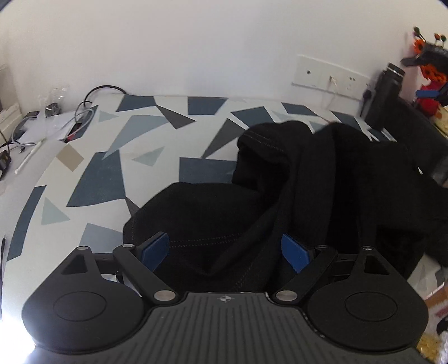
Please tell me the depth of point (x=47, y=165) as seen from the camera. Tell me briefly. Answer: Around 0.297 m.
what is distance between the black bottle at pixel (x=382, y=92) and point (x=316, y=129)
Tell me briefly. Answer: They're about 0.342 m apart.
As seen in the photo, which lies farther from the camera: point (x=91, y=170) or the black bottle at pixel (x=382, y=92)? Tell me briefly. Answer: The black bottle at pixel (x=382, y=92) is deeper.
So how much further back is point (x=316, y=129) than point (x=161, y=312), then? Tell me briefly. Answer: by 0.431 m
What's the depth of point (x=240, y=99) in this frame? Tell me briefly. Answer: Point (x=240, y=99) sits about 0.543 m away.
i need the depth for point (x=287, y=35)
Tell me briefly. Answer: It's 0.438 m away.
